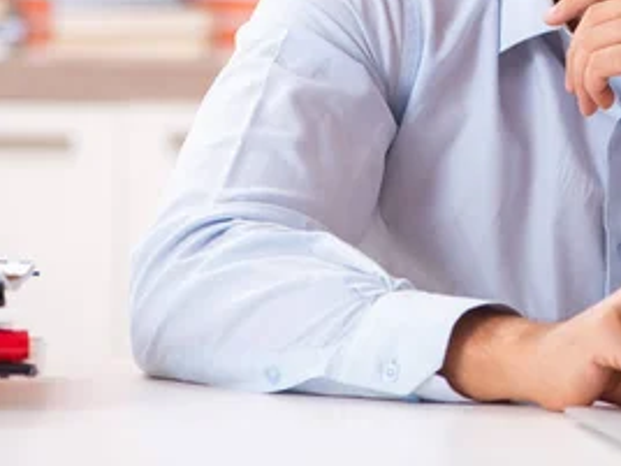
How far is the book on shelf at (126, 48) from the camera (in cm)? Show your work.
Edge pixels: (42, 50), (211, 49)
Actual size ≈ 36.0 cm
Apparent size = √((211 - 42)² + (50 - 49)²) = 169 px
Focal length ≈ 1870 px
Depth = focal length × actual size / apparent size = 1870 × 36.0 / 169 = 398.3 cm
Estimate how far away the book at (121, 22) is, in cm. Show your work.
Edge pixels: (48, 22), (212, 22)
Actual size ≈ 35.1 cm
Apparent size = 212 - 48 = 164 px
Depth = focal length × actual size / apparent size = 1870 × 35.1 / 164 = 400.2 cm
